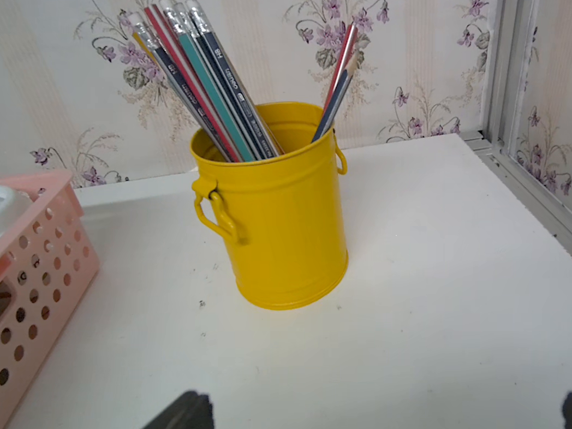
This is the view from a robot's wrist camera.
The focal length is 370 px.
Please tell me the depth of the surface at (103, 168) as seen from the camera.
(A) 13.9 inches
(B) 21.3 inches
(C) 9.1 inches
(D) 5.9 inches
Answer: B
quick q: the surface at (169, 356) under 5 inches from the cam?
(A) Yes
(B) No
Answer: B
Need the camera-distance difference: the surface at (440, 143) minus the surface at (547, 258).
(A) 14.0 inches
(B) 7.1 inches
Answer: B
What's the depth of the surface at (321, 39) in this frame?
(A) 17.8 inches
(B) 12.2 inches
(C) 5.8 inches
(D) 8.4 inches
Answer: A
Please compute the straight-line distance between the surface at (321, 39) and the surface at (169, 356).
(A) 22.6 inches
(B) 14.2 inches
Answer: B
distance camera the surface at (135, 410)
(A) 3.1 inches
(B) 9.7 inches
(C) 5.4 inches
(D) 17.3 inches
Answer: B
